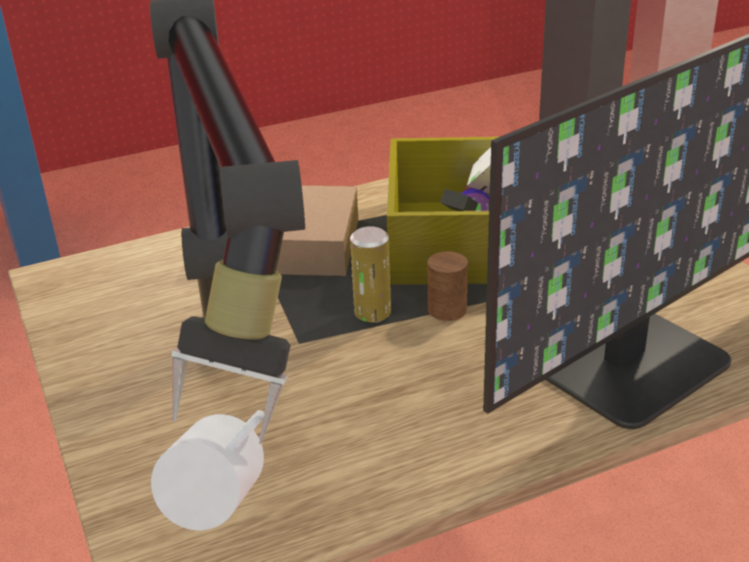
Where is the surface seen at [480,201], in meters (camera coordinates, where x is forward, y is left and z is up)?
(1.637, -0.169, 0.127)

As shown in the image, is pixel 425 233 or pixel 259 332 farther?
pixel 425 233

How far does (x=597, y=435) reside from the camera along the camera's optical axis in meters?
1.257

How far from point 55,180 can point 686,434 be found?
118.94 inches

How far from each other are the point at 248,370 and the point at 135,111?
3.053 meters

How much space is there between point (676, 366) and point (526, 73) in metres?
3.321

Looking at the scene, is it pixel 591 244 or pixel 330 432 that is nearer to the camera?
pixel 591 244

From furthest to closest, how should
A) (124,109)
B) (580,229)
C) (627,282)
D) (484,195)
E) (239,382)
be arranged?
(124,109) → (484,195) → (239,382) → (627,282) → (580,229)

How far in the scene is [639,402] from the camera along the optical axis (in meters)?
1.290

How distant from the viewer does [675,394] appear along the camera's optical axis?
51.20 inches

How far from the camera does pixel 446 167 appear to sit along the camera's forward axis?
171.9 cm

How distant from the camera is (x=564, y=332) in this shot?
121.0cm

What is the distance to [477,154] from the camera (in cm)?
170.3

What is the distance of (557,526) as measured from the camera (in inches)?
89.95

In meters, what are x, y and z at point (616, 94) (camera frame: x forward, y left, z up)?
(1.082, -0.256, 0.197)

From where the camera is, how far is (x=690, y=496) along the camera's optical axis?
234.8 centimetres

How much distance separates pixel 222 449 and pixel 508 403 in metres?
0.445
